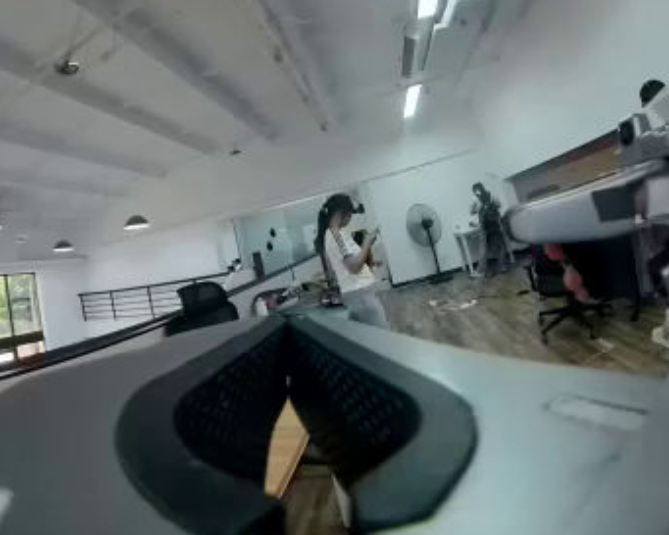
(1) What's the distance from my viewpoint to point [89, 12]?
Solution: I'd say 1.29 meters.
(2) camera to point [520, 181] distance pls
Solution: That's 4.89 meters.
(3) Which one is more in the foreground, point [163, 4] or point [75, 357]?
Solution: Point [75, 357] is nearer the lens.
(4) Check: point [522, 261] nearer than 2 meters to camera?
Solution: no
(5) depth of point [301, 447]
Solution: The depth is 0.78 meters.
